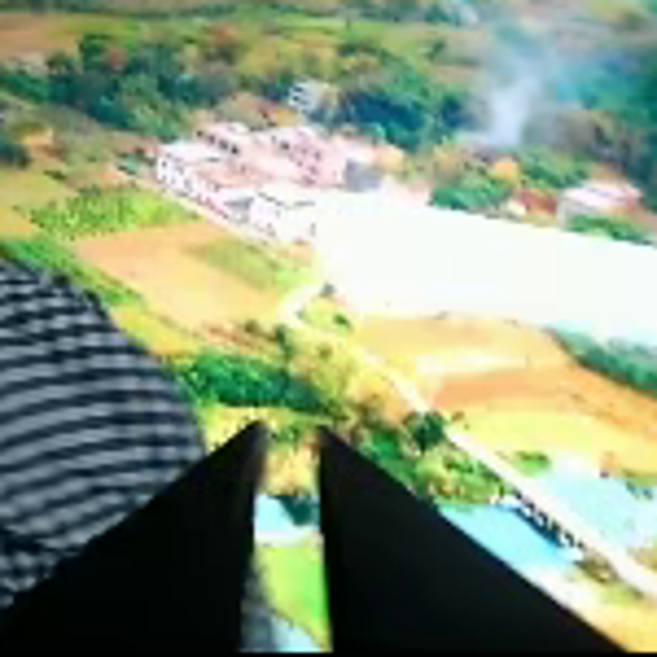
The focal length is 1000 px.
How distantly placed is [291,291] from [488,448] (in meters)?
0.122

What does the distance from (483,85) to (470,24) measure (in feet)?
0.129

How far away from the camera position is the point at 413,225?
0.502 metres

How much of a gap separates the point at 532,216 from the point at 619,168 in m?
0.051

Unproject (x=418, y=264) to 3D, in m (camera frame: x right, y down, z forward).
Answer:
(0.044, -0.031, 0.495)

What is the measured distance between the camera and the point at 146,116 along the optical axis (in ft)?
1.736

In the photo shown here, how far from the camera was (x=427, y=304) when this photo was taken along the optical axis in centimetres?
48.9

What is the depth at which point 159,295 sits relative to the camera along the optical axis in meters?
0.501

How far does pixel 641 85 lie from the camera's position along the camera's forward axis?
1.729ft

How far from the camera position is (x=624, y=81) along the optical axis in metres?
0.528

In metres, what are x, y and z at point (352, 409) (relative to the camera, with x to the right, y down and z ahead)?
(0.011, 0.038, 0.468)

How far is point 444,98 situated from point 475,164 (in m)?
0.043

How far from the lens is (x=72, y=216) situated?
0.516 metres

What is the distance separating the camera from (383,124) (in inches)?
20.67

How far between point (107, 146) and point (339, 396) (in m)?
0.185

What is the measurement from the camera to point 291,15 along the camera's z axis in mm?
552

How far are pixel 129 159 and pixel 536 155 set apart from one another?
21.0cm

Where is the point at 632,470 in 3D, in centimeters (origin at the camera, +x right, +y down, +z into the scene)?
(13.5, 6.3, 45.1)
